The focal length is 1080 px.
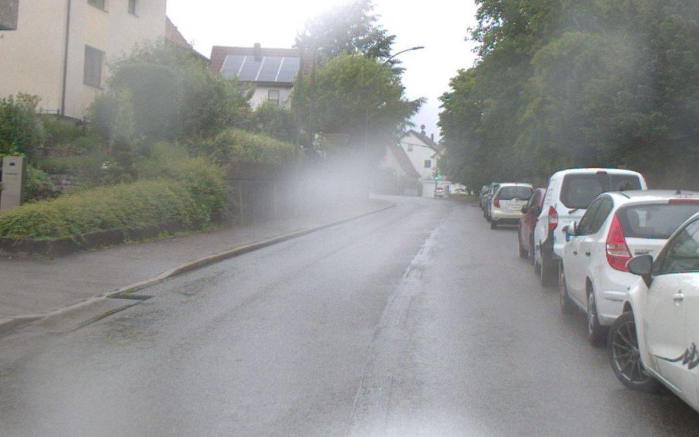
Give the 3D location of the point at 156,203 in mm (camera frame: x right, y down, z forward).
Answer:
(-4310, -312, 23922)

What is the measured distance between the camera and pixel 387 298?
48.4ft

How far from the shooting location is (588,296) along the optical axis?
11122mm

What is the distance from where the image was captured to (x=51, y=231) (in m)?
17.9

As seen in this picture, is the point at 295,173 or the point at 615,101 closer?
the point at 615,101

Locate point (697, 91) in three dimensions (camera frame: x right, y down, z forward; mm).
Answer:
(7533, -2625, 23360)

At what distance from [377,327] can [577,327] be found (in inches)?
90.5

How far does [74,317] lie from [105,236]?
8.45 m

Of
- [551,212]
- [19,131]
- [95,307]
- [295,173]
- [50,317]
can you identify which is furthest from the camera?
[295,173]

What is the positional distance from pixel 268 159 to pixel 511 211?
8.71 metres

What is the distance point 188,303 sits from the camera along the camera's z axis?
1380 centimetres

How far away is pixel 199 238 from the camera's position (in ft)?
85.1

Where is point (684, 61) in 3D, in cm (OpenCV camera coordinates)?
(725, -326, 2335)

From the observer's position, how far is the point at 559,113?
40465mm

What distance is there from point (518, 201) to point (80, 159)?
16214 mm

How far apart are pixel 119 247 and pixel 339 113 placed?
55.2 metres

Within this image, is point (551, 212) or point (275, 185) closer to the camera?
point (551, 212)

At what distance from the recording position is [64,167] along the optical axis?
27.6 m

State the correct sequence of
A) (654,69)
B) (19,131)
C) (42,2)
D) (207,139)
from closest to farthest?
(654,69)
(19,131)
(207,139)
(42,2)

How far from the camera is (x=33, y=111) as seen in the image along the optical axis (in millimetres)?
32500

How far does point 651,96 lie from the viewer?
23.8 m

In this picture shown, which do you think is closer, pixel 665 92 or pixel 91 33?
pixel 665 92

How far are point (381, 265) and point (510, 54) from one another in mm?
58845
